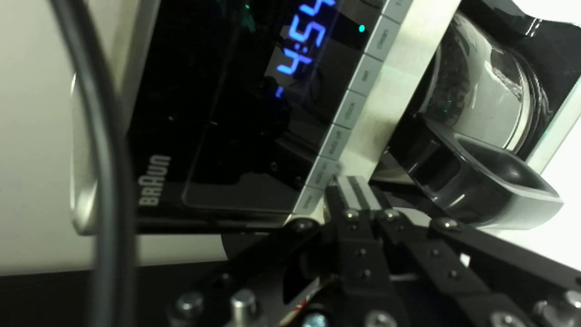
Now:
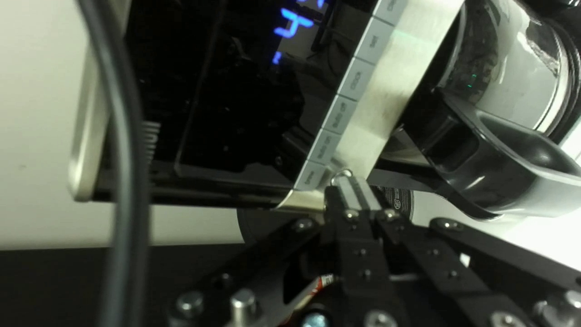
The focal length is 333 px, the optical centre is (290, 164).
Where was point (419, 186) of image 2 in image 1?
[401, 203]
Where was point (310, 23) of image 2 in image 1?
[309, 61]
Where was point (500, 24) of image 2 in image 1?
[469, 54]
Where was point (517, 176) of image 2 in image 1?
[495, 194]
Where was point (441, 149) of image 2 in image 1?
[426, 170]
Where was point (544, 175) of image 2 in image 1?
[516, 191]
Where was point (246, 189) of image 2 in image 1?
[248, 214]
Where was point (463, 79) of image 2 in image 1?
[440, 105]
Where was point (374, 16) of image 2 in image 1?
[365, 53]
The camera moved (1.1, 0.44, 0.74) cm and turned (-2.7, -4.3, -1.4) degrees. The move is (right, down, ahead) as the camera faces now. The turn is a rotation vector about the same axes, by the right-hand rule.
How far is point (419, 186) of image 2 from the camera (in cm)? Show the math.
Match in image 1: (401, 203)
Lens distortion: small
With the camera's turn undone = (401, 203) rotated by (2.7, 4.3, 1.4) degrees = (428, 191)
Disparity in x = 428 - 419 = 9 px, too small to triangulate
Estimated depth ≈ 25.5 cm
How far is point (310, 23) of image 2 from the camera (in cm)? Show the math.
Match in image 1: (309, 61)
Lens distortion: small
With the camera's turn undone = (309, 61) rotated by (2.7, 4.3, 1.4) degrees = (338, 44)
Disparity in x = 338 - 310 = 28 px
Pixels from centre = 338 - 290 = 48 px
Depth = (focal length · move right - pixels from centre · move ahead) / disparity = (333 · 1.1 - 48 · 0.74) / 28 = (366.3 - 35.52) / 28 = 330.78 / 28 = 11.8 cm
